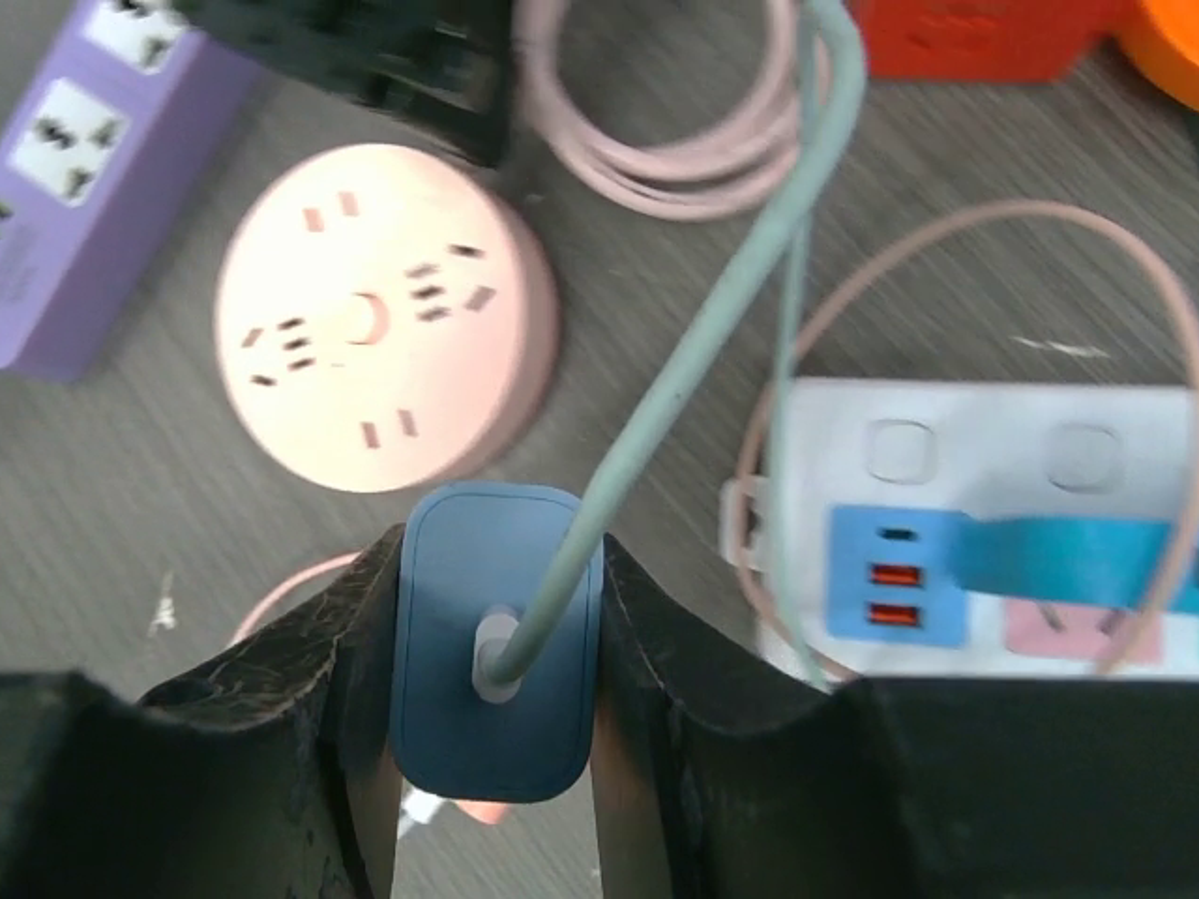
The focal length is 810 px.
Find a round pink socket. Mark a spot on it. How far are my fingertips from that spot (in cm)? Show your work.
Where the fingertips would meet: pixel (499, 544), depth ~ 14.9 cm
Round pink socket: pixel (386, 313), depth ~ 23.1 cm
Forward = object depth - fingertip depth = 23.1 - 14.9 = 8.2 cm
Right of the fingertips ~ -3.4 cm
Down from the fingertips ~ -5.6 cm
Straight-line distance = sqrt(forward**2 + right**2 + down**2) = sqrt(8.2**2 + (-3.4)**2 + (-5.6)**2) = 10.5 cm
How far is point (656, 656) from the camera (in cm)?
8.6
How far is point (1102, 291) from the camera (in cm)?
22.4
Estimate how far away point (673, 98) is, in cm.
25.3
